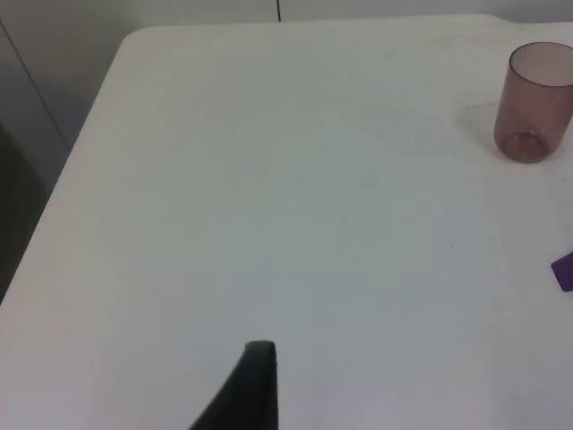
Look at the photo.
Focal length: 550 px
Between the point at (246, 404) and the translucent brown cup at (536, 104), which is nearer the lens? the point at (246, 404)
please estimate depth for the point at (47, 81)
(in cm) ~87.8 cm
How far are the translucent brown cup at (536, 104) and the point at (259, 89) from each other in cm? ~31.5 cm
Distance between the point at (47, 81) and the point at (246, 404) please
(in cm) ~88.8 cm
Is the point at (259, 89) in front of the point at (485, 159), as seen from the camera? nope
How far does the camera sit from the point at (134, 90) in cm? ~68.3 cm
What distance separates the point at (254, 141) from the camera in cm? ~60.3 cm
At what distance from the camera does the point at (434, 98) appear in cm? ~63.1 cm
